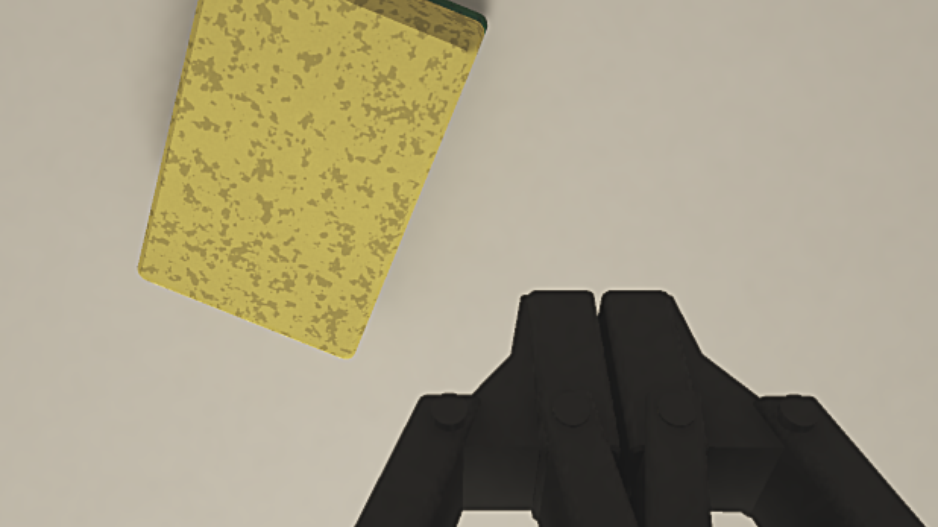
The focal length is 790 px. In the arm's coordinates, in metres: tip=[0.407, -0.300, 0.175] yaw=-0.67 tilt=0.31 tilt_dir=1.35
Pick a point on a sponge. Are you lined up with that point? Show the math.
Sponge: pixel (302, 135)
Where the gripper would land: (585, 136)
Gap right in the picture ≈ -0.063 m
Gap up in the picture ≈ 0.007 m
Picture right, in the arm's axes = (cos(yaw), sin(yaw)) = (cos(-0.67), sin(-0.67)) = (0.784, -0.621)
Picture up, in the arm's axes = (-sin(yaw), cos(yaw)) = (0.621, 0.784)
Move = gap right × picture right + gap up × picture up = -0.063 × (0.784, -0.621) + 0.007 × (0.621, 0.784) = (-0.045, 0.045) m
New position = tip + move = (0.407, -0.300) + (-0.045, 0.045) = (0.362, -0.255) m
Length of the move = √((-0.045)² + 0.045²) = 0.064 m
Lined up (within 0.02 m)? 0.064 ≥ 0.02, so no
